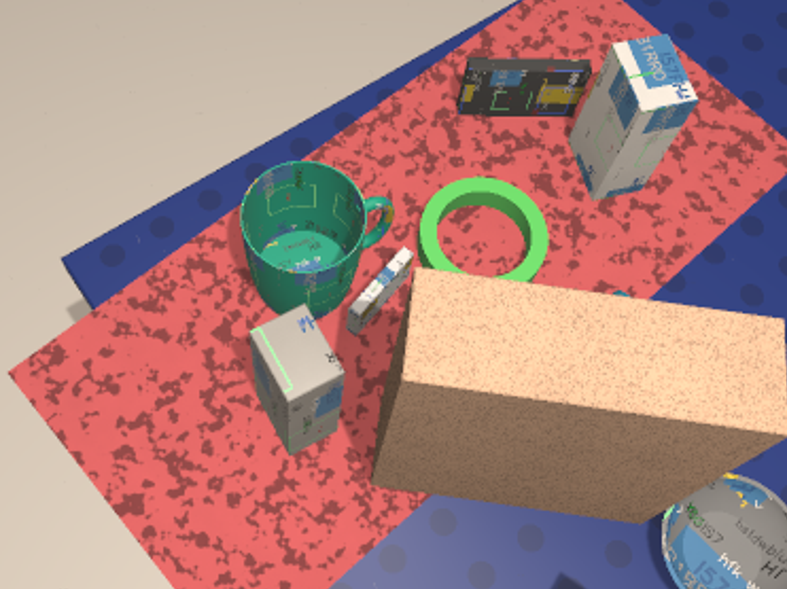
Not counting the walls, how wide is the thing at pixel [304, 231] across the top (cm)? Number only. 8.6
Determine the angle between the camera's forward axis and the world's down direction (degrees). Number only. 23
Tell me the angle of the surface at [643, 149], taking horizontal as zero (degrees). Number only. 90
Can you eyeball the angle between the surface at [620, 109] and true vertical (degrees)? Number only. 0
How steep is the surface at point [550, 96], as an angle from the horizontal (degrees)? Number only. 90
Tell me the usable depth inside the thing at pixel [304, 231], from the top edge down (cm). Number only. 10.0
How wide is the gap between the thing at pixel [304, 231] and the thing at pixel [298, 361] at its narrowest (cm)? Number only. 3.4
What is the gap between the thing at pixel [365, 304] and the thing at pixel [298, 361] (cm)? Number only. 4.7
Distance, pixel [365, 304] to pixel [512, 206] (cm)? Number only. 15.8
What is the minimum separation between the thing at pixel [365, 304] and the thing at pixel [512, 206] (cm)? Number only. 1.4
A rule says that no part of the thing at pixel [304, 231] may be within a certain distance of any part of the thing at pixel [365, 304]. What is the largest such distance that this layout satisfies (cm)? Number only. 1.2
